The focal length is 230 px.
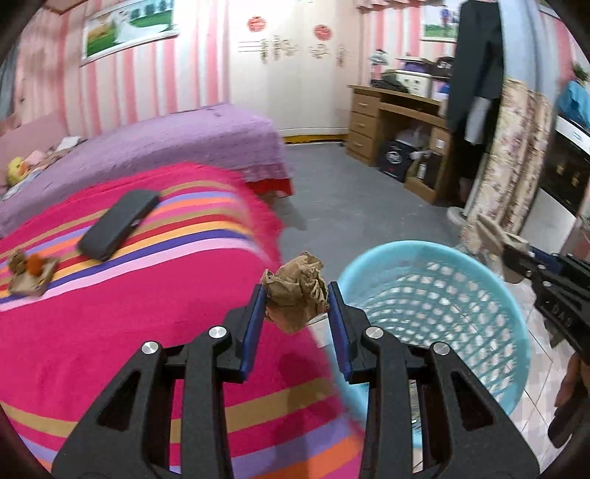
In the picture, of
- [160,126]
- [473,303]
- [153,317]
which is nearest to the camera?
[153,317]

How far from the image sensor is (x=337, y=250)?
1.020 m

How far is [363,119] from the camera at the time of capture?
1837mm

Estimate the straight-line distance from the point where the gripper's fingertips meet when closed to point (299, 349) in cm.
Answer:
6.8

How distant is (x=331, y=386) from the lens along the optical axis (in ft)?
0.475

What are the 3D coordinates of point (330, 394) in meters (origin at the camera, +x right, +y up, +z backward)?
(0.027, -0.119, -0.137)

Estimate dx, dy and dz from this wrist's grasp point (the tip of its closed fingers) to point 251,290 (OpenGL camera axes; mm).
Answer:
(-39, -17, -71)

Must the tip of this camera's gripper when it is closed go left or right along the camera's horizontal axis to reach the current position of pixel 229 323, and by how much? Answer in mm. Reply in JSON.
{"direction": "left", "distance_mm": 25}

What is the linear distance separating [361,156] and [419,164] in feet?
2.052

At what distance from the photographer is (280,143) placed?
3.195 ft

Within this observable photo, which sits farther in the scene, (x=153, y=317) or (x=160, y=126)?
(x=160, y=126)

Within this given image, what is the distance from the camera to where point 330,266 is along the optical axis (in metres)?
0.936

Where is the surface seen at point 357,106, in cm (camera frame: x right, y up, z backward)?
(58.8, 119.9, -183.4)

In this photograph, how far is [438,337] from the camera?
0.293 meters

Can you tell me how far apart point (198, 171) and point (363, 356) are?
417mm

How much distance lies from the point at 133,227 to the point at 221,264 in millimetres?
155

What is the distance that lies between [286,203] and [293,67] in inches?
66.31

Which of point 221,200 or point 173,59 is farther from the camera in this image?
point 173,59

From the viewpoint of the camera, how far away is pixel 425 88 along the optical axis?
137.3 cm

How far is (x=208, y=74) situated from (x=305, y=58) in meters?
1.162

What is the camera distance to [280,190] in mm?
1116

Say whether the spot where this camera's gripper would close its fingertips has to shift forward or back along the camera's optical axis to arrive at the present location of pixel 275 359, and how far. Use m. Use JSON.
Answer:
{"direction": "forward", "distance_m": 0.019}

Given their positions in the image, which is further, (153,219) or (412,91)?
(412,91)

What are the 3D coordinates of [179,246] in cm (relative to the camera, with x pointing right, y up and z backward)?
(-13.1, -1.4, -23.5)

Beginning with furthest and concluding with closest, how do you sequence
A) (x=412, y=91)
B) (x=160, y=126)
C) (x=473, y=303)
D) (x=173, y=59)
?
(x=173, y=59) > (x=412, y=91) > (x=160, y=126) > (x=473, y=303)

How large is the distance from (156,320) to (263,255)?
15.5cm

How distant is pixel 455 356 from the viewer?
5.2 centimetres
